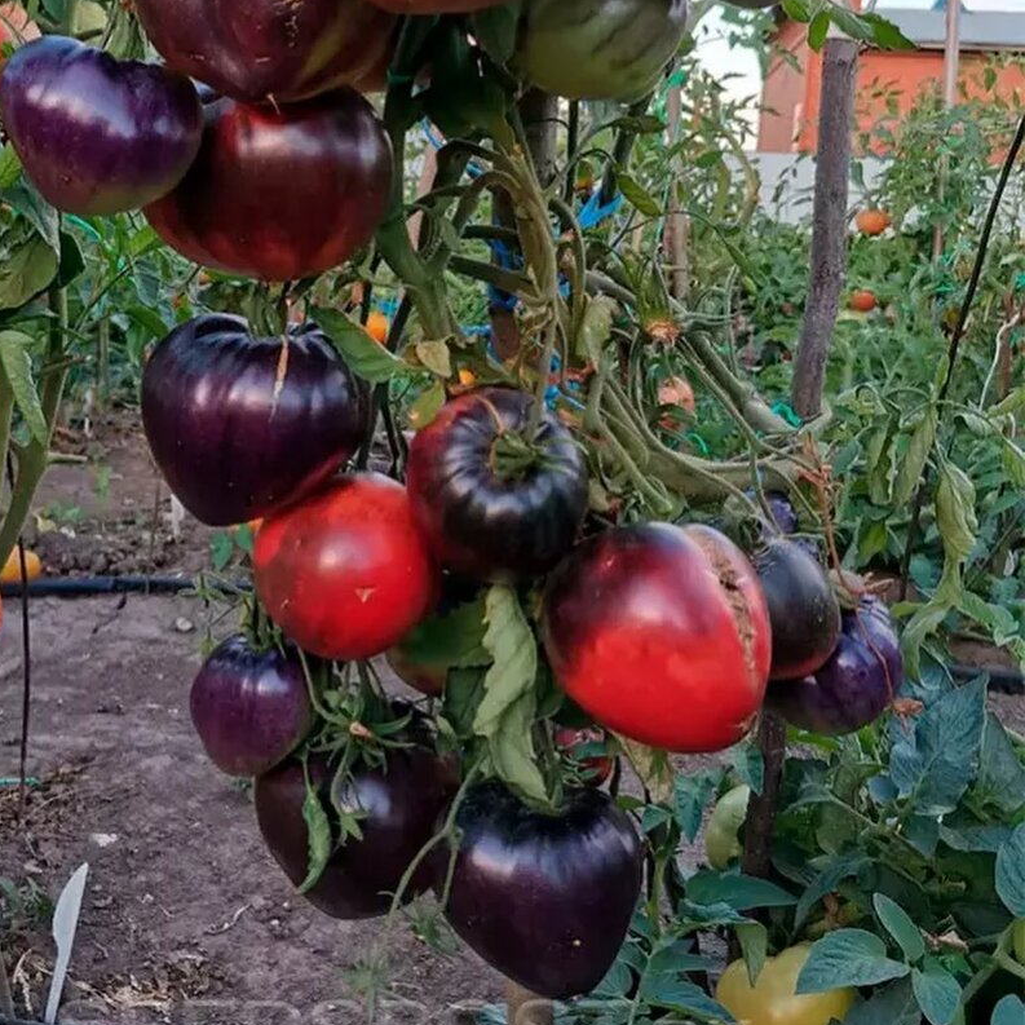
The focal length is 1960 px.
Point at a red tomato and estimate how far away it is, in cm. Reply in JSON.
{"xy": [661, 636], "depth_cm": 65.2}
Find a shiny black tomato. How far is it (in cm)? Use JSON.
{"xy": [544, 886], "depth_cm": 71.2}
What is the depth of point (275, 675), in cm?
78.3
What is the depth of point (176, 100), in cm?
66.4
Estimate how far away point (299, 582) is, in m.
0.72
